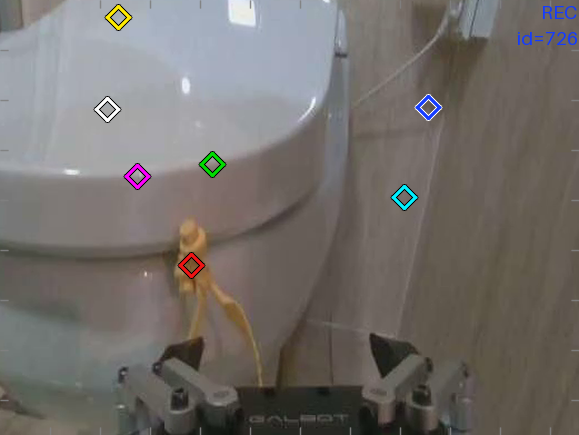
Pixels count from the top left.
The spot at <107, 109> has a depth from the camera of 28 centimeters.
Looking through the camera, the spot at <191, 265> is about 22 centimeters away.
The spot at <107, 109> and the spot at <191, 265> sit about 13 centimeters from each other.
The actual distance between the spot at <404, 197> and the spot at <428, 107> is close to 16 centimeters.
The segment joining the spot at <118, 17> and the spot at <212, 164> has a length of 33 centimeters.
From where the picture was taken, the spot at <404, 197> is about 89 centimeters away.
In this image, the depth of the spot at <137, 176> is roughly 20 centimeters.
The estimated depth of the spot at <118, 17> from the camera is 46 centimeters.
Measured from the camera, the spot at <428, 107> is 86 centimeters away.
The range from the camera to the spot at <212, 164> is 23 centimeters.
